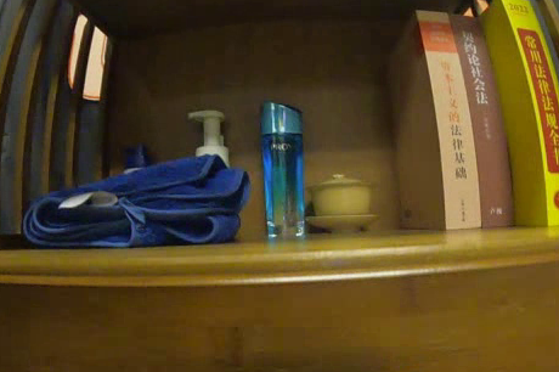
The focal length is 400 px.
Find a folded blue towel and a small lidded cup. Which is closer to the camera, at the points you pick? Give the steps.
Folded blue towel: pixel (137, 204), depth ≈ 34.5 cm
Small lidded cup: pixel (342, 198), depth ≈ 51.7 cm
Compare the depths: 34.5 < 51.7
Closer to the camera: folded blue towel
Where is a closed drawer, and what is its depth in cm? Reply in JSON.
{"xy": [295, 354], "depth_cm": 19.8}
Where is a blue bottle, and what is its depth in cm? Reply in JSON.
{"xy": [282, 169], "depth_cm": 54.1}
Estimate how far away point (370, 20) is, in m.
0.565
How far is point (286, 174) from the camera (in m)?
0.541
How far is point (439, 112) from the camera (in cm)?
40.0
